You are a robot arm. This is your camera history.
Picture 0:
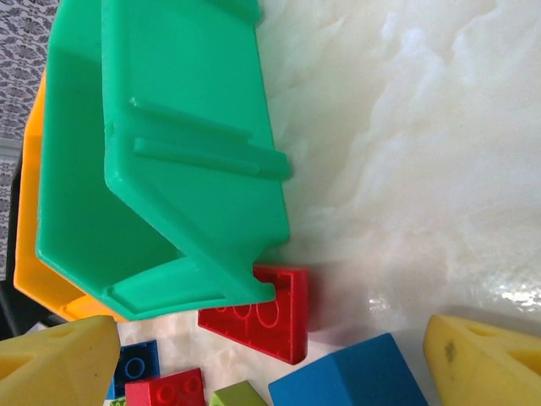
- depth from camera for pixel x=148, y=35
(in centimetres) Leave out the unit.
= 12.1
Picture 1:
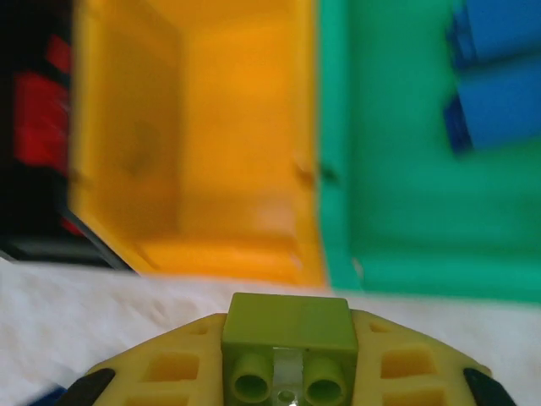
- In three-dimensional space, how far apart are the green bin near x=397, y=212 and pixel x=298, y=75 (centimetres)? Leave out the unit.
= 10.1
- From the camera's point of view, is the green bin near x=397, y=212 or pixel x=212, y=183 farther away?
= pixel x=212, y=183
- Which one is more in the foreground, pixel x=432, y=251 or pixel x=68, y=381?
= pixel x=432, y=251
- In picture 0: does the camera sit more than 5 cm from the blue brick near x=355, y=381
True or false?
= true
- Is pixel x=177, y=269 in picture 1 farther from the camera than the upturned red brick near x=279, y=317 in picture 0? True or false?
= true
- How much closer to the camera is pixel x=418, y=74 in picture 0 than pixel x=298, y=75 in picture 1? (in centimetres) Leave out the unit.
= 2.3
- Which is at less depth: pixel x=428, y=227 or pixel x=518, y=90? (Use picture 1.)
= pixel x=518, y=90
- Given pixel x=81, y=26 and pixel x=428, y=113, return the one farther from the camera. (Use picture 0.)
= pixel x=81, y=26
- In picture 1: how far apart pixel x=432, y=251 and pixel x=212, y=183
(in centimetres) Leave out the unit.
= 14.3
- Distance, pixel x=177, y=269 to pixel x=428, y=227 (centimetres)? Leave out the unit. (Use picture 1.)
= 14.5
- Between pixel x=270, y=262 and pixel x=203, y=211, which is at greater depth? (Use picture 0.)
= pixel x=270, y=262
